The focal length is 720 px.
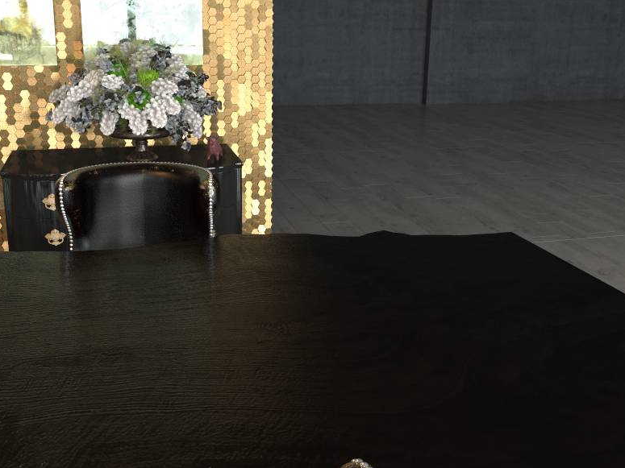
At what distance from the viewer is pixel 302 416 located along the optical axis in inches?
49.7

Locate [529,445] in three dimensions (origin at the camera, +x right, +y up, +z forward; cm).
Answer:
(36, -35, 120)

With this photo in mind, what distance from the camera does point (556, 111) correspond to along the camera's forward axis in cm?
1162

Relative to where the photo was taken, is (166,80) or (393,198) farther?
(393,198)

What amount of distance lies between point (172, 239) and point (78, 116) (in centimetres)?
175

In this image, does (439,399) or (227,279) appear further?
(227,279)

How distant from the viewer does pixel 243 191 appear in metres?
4.79

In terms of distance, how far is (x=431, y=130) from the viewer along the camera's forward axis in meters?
9.63

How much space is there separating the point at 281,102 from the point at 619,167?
5691 millimetres

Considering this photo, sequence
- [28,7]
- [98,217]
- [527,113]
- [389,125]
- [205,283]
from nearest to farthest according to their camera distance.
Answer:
[205,283]
[98,217]
[28,7]
[389,125]
[527,113]

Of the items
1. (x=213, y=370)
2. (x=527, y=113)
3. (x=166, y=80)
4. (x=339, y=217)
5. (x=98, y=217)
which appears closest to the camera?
(x=213, y=370)

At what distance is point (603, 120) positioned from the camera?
35.4 feet

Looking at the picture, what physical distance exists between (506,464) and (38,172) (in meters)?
3.20

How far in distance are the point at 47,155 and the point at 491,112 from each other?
28.2 ft

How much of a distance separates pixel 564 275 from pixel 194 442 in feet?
3.85

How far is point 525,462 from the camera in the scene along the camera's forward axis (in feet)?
3.77

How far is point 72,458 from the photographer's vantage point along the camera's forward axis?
44.7 inches

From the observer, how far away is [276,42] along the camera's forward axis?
11258 mm

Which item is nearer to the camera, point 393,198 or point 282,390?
point 282,390

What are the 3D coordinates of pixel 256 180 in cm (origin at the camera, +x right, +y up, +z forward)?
(-37, 36, 479)

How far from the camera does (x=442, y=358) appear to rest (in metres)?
1.48

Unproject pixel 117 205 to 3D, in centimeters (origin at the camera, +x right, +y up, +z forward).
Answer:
(-63, 9, 231)

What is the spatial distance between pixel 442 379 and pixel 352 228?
3.98 meters
